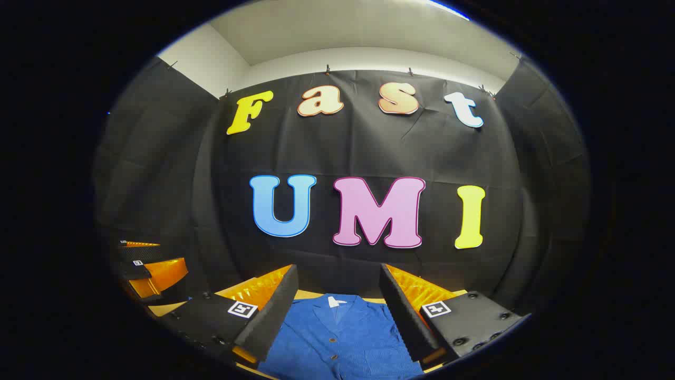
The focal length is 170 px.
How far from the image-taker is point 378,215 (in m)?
0.62

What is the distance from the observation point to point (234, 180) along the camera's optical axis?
73.4 centimetres

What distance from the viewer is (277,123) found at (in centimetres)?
75.5

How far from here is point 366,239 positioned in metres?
0.64

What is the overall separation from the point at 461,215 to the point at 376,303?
1.815ft

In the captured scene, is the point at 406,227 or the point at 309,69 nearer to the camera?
the point at 406,227

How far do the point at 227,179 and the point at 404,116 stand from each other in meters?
0.93

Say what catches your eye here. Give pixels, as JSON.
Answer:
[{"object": "shirt", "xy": [337, 338]}]

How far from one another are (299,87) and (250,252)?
41.66 inches

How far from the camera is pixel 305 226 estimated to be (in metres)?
0.69

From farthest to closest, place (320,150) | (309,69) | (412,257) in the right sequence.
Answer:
(309,69) > (320,150) > (412,257)

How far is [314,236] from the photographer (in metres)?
0.69

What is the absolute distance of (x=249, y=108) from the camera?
76.1 cm

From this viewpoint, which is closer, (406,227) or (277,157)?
(406,227)

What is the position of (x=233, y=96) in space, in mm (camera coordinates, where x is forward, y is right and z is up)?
(774, -688, 728)

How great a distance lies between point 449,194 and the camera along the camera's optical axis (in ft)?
1.89

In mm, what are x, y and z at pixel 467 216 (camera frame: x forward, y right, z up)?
(546, 529, -105)

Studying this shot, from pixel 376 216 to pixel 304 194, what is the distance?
30.9 centimetres
